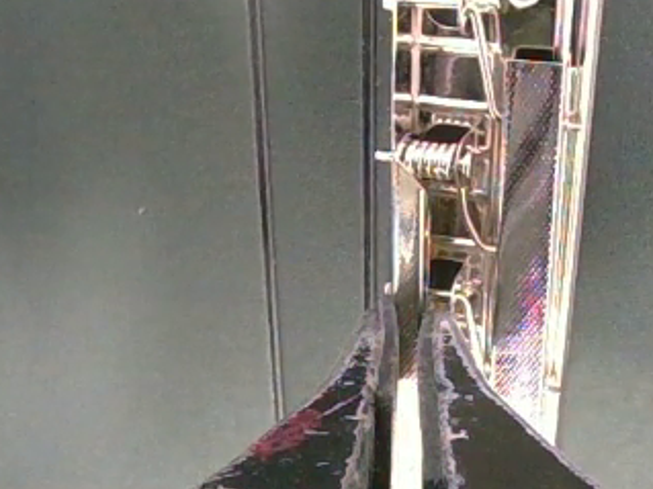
How far off is the spot at (x=461, y=7) from whoever took this picture in mm?
Answer: 127 mm
Looking at this photo, what's the depth of the spot at (x=426, y=332) in mm?
Answer: 130 mm
Find the depth of the spot at (x=9, y=479). I need it in mm.
Answer: 222 mm
distance from camera to the metal clip located at (x=498, y=117) in mm?
Answer: 132 mm
